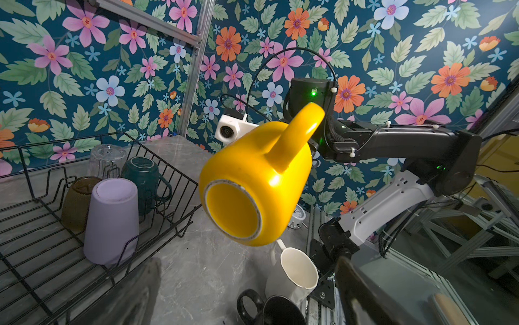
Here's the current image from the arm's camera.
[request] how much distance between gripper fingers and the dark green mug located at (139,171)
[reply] ~37.2 centimetres
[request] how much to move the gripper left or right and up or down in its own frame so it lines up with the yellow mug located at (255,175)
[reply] 0.5 centimetres to the right; 2.6 centimetres up
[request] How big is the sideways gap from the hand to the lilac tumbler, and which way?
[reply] 21.5 centimetres to the left
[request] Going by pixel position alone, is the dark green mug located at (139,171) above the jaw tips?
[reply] yes
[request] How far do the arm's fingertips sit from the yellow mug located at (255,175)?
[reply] ~5.3 centimetres
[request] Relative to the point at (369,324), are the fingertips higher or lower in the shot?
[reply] higher
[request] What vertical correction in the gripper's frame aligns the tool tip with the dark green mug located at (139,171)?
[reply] 9.5 centimetres down
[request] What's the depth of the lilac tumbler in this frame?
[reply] ~28.9 centimetres
